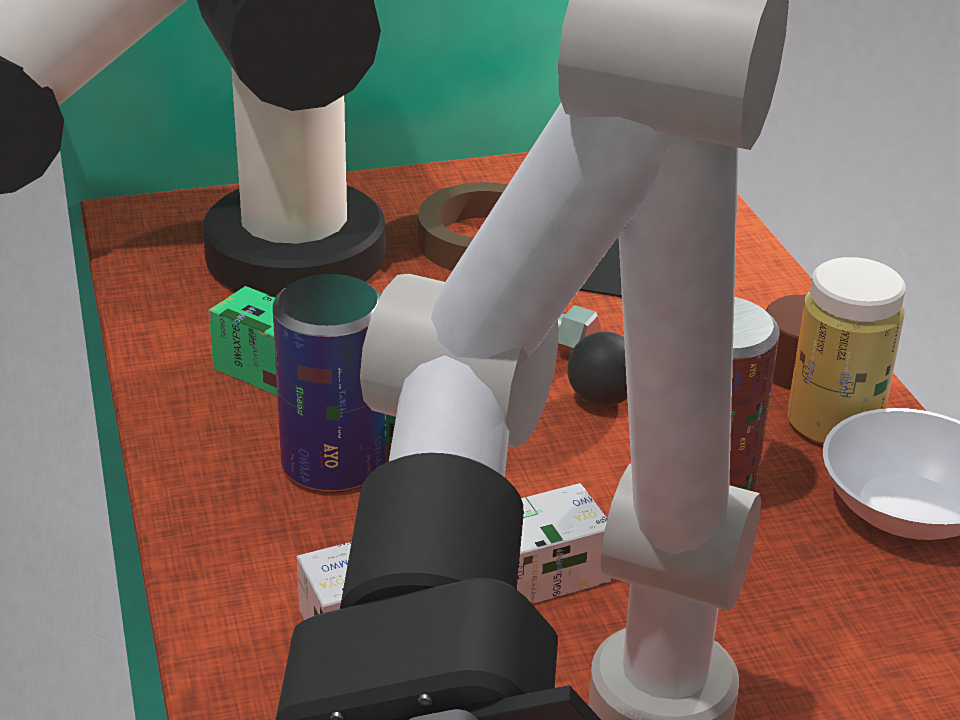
Operator: Does the point at column 727, row 556 or the can seen at column 325, row 383 sit farther from the camera? Reply in plain English.
Robot: the can seen at column 325, row 383
Operator: Based on this photo, what's the distance between the bowl seen at column 899, row 470 and the can seen at column 325, row 383? Reply in plain English.
Robot: I'd say 36.7 cm.
Operator: Can you tell how far the jar seen at column 845, row 344 is from the camera? Reply in plain English.
Robot: Depth: 101.1 cm.
Operator: Checking: how far is the ball seen at column 599, row 369 from my camera right now? Reply in plain English.
Robot: That's 106.1 cm.
Operator: The bowl seen at column 899, row 470 is how far from the camera? Reply in plain English.
Robot: Looks like 103.3 cm.
Operator: I need to know if the point at column 91, row 605 is closer than 99 cm to the camera.
Robot: No.
Operator: Depth to the point at column 257, row 335, please. Reply in plain English.
Robot: Looks like 107.5 cm.
Operator: What's the depth to the point at column 406, row 384? Reply in plain English.
Robot: I'd say 63.7 cm.
